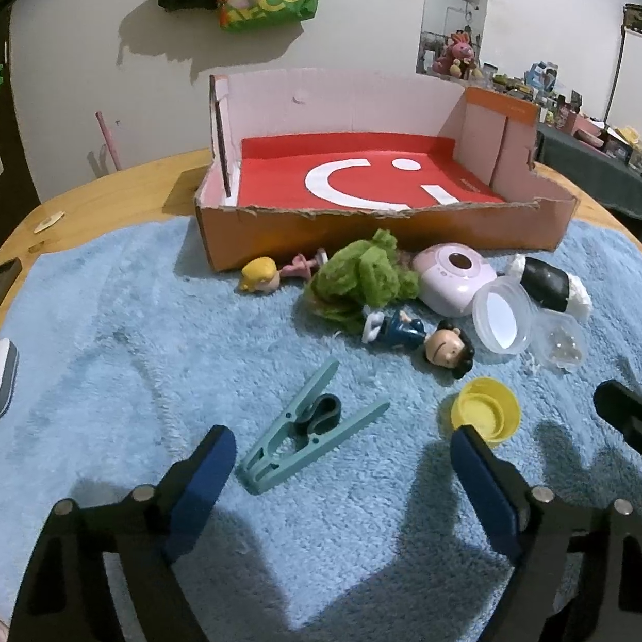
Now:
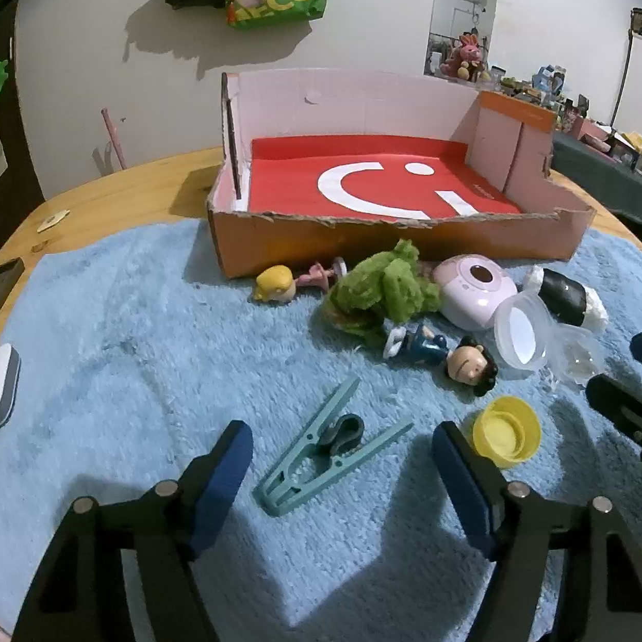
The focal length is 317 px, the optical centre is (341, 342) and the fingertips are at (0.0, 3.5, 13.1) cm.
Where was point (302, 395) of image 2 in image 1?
[284, 379]
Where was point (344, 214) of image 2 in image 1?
[330, 209]
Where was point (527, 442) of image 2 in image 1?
[506, 424]
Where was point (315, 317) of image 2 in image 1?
[298, 306]
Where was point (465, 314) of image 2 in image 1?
[444, 300]
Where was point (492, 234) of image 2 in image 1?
[473, 224]
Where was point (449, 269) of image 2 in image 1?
[428, 258]
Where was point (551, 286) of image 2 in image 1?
[533, 273]
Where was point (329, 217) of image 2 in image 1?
[310, 209]
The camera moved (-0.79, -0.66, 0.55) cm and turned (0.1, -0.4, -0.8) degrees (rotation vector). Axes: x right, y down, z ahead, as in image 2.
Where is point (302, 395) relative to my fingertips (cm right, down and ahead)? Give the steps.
Same point in image 1: (284, 379)
Lens distortion: small
Without the rotation = (284, 379) rotated by (-0.1, 0.4, 0.8) degrees = (286, 379)
Parallax in x = 286 - 302 = -16 px
Pixels from centre = 286 - 341 = -55 px
Depth = (focal length * move right - pixels from centre * move ahead) / parallax = (317 * (-0.79) - (-55) * 0.55) / (-16) = (-250.43 - (-30.25)) / (-16) = -220.18 / (-16) = 13.8 cm
Right of the camera = (x - centre x) * depth / focal length = (302 - 341) * 13.8 / 317 = -1.7 cm
Down from the camera = (y - centre y) * depth / focal length = (395 - 342) * 13.8 / 317 = 2.3 cm
From the fingertips = (right, down, depth) - fingertips = (-1.7, 2.3, 13.8) - (0.0, 3.5, 13.1) = (-1.7, -1.2, 0.7) cm
Would the fingertips close on that exact spot? maybe
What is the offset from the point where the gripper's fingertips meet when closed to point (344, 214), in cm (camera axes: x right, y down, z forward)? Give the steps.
Same point in image 1: (330, 209)
Lens distortion: too large to triangulate
Estimated depth ≈ 22.1 cm
Right of the camera ≈ 0.3 cm
Down from the camera ≈ -9.5 cm
From the fingertips = (right, down, depth) - fingertips = (0.3, -9.5, 22.1) - (0.0, 3.5, 13.1) = (0.3, -13.0, 9.0) cm
Would the fingertips close on that exact spot? no
